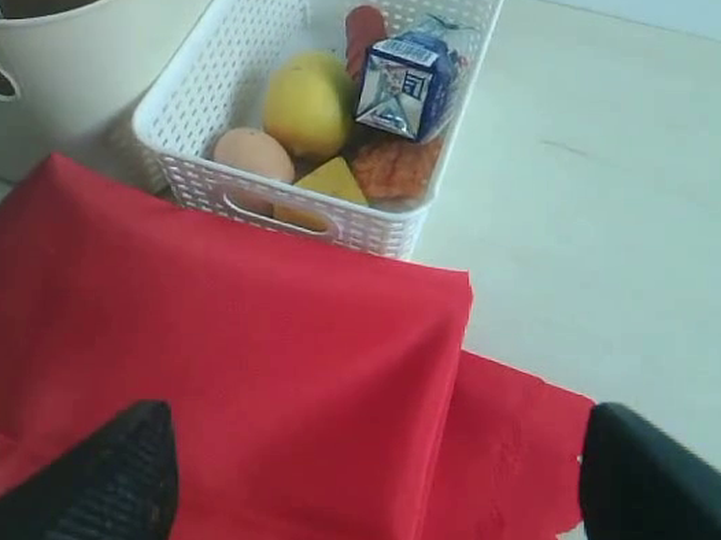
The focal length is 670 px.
Operator: How much farther forward along the gripper's axis is the milk carton at column 403, row 85 than the fingertips in centimetres? Roughly is fine. Just the number.
Robot: 27
Operator: How much farther forward along the gripper's axis is the folded cloth at column 217, row 332 than the fingertips in centimetres? Roughly is fine. Just the number.
Robot: 19
Operator: How much farther forward along the gripper's axis is the lemon at column 306, row 96 than the fingertips in centimetres? Roughly is fine. Just the number.
Robot: 28
Operator: How much farther forward along the gripper's axis is the egg at column 251, row 154 than the fingertips in centimetres? Roughly is fine. Just the number.
Robot: 27
